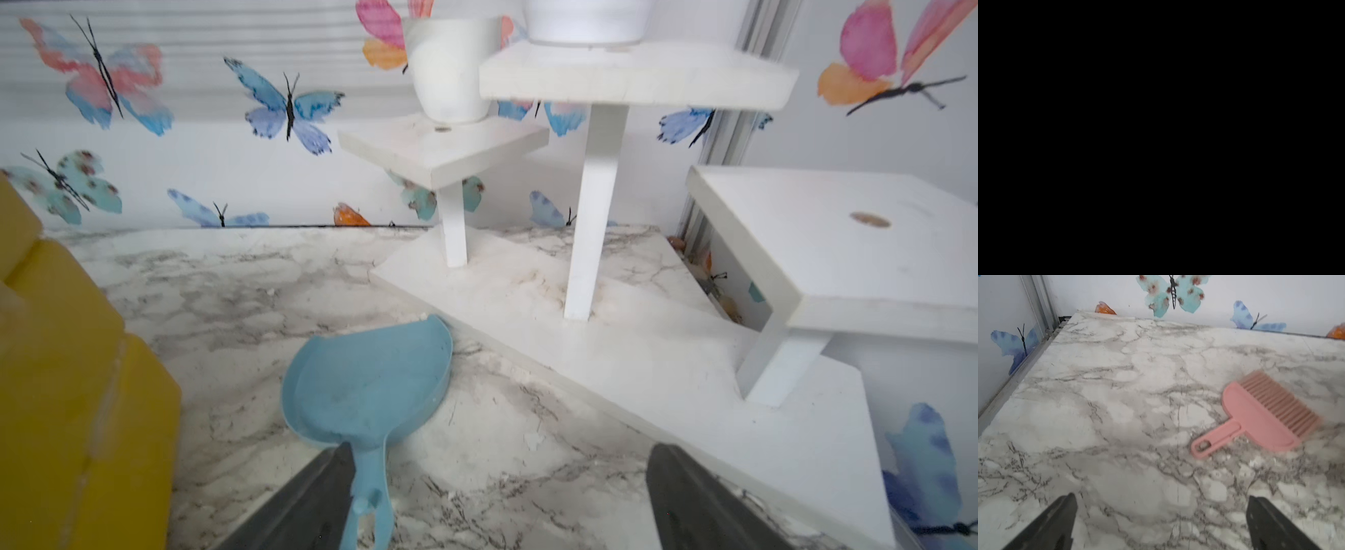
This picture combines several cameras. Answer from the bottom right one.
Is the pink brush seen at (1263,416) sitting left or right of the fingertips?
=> right
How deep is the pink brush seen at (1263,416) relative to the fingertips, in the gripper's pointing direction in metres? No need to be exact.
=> about 0.18m
